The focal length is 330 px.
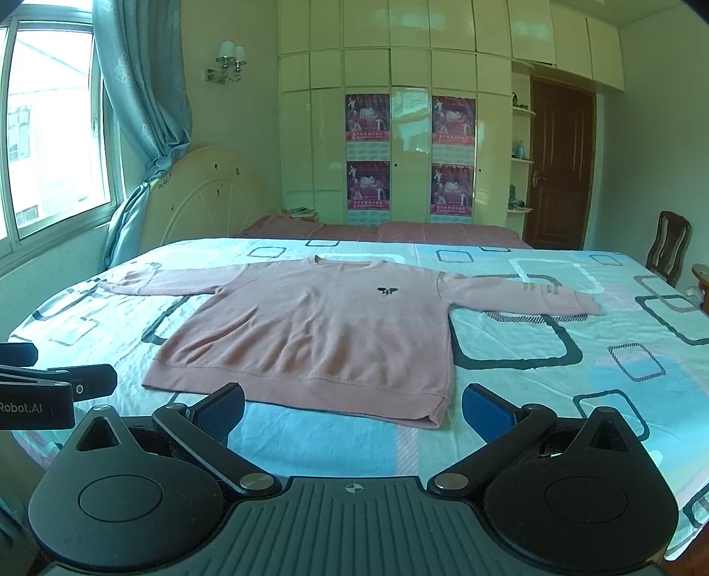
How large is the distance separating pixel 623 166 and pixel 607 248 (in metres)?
0.906

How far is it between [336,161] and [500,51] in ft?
6.082

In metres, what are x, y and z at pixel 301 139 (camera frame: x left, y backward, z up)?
(0.476, -2.675, 1.501)

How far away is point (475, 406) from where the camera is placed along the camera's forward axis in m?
0.115

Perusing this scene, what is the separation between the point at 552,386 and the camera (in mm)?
408

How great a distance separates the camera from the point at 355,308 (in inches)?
25.15

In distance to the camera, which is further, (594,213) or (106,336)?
(594,213)

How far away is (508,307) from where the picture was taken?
63.5cm

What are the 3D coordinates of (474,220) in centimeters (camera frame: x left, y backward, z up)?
(-108.8, -280.5, 78.1)

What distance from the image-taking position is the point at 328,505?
0.051 metres

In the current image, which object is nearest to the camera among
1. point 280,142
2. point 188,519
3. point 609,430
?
point 188,519

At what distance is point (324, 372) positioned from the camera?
45.5 centimetres

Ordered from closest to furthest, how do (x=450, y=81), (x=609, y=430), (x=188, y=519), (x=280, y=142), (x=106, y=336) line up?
(x=188, y=519), (x=609, y=430), (x=106, y=336), (x=450, y=81), (x=280, y=142)

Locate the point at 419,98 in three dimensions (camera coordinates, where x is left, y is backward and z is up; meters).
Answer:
(-0.552, -2.382, 1.775)

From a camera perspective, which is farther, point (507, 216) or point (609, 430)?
point (507, 216)

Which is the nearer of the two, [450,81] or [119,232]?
[119,232]

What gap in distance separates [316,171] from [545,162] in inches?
92.91

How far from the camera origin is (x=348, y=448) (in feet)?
1.124

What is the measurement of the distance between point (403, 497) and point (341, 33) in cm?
320.2

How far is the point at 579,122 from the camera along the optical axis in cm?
252.5

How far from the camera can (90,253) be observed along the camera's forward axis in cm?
97.9

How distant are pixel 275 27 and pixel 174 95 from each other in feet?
5.936

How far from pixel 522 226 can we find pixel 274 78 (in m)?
2.780
